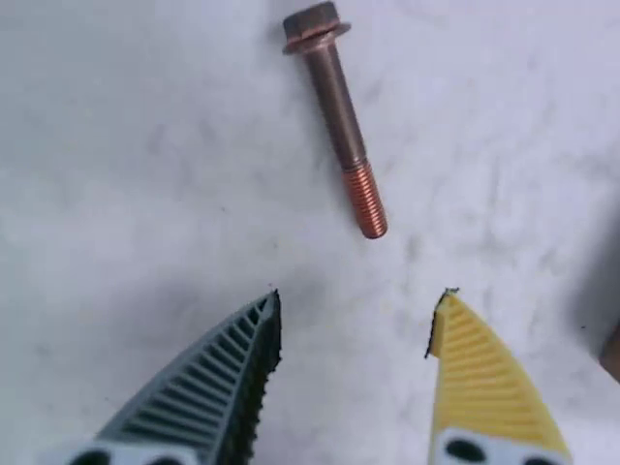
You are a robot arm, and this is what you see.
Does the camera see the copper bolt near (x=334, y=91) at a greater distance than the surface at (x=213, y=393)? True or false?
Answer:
True.
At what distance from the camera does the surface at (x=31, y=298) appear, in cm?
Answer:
15.8 centimeters.
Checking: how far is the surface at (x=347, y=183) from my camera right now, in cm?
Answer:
14.9 centimeters.
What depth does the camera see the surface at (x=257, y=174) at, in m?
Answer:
0.153 meters.
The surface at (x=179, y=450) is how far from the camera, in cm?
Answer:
7.7 centimeters.
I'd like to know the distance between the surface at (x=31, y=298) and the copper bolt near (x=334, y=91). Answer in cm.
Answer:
13.0 centimeters.
